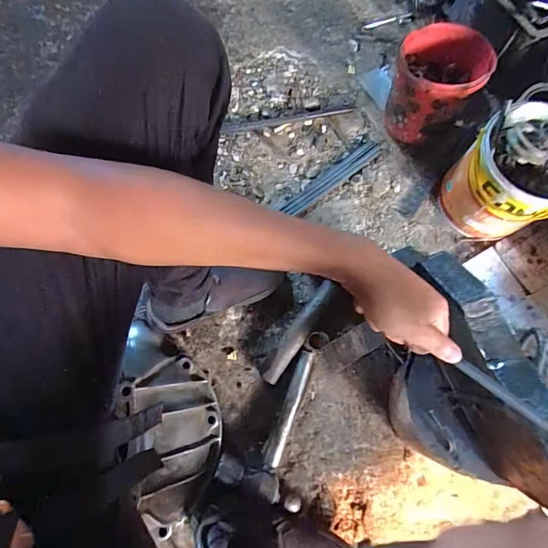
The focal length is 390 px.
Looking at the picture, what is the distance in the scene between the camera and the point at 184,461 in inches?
22.26

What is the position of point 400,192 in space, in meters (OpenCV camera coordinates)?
(0.256, -0.168, 0.800)

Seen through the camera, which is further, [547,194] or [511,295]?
[511,295]

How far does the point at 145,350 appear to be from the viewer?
0.63 meters

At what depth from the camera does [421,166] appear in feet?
2.67

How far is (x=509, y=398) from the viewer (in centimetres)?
36.0

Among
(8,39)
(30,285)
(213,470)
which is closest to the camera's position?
(30,285)

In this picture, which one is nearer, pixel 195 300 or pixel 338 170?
pixel 195 300

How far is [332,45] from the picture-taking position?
86.0 centimetres

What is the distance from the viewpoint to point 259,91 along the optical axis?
0.85 meters

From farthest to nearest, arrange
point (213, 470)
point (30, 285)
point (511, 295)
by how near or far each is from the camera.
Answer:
point (511, 295)
point (213, 470)
point (30, 285)

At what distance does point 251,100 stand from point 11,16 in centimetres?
63.7

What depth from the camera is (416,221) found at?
787 millimetres

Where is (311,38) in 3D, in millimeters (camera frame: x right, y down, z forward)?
(84, -535, 865)

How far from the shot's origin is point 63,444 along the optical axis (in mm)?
335

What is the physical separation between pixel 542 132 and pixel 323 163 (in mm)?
372

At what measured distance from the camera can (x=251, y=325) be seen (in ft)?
2.38

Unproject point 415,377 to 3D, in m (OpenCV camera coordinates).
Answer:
(0.193, 0.141, 0.555)

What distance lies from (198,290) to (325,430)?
326 millimetres

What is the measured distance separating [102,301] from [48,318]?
47 mm

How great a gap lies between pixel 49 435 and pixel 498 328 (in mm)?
419

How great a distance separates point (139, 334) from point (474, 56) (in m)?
0.78

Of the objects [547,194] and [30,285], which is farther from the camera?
[547,194]
